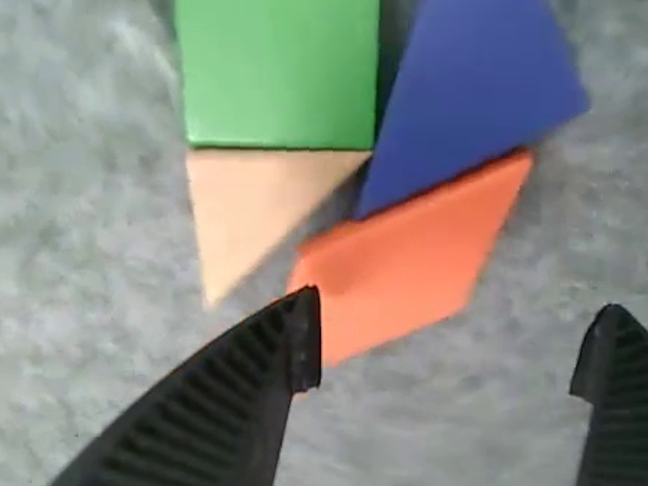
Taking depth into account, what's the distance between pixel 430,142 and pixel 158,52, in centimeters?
5.5 centimeters
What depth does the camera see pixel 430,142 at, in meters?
0.121 meters
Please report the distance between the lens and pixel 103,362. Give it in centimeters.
15.6 centimeters
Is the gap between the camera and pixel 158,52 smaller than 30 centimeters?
yes
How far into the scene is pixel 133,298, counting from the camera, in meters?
0.149 meters
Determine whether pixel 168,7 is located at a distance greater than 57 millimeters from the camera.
yes
